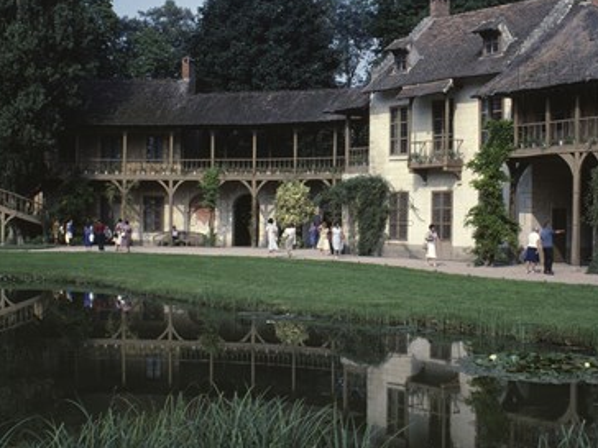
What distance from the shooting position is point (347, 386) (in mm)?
11146

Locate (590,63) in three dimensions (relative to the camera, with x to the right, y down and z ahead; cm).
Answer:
(827, -457, 2382)

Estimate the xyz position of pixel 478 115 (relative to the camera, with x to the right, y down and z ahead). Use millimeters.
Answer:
(6141, -3702, 28856)

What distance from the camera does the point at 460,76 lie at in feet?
94.7

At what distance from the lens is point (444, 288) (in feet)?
61.8

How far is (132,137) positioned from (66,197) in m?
4.86

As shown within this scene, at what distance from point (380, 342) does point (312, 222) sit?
78.1 feet

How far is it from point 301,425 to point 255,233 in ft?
111

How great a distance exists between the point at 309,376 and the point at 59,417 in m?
3.71

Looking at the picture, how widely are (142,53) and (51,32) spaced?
61.4 ft

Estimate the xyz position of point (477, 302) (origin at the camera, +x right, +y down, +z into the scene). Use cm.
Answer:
(350, 155, 1654)

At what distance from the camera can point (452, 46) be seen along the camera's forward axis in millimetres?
31516

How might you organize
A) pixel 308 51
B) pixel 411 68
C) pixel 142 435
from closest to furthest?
pixel 142 435
pixel 411 68
pixel 308 51

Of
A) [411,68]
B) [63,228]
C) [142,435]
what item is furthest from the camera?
[63,228]

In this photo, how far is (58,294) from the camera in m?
21.3

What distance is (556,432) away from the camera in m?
8.58

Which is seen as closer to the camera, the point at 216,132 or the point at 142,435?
the point at 142,435

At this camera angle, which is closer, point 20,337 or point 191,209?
point 20,337

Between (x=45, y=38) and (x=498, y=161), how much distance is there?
69.9ft

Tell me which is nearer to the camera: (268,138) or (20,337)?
(20,337)

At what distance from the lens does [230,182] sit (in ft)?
138

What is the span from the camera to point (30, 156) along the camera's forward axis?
3845cm

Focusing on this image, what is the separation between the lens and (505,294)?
17341 millimetres
